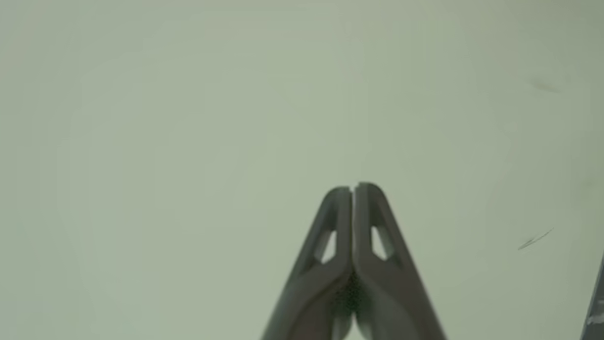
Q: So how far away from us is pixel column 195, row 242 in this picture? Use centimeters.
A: 67.3 cm from the camera.
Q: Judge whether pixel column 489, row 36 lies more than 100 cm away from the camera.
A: no
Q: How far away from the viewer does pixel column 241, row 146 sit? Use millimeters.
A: It's roughly 611 mm from the lens.
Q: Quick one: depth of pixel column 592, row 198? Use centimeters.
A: Roughly 70.9 cm.
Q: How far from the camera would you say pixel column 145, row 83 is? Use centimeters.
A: About 55.9 cm.
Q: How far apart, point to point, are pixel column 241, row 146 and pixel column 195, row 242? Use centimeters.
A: That's roughly 16.0 cm.
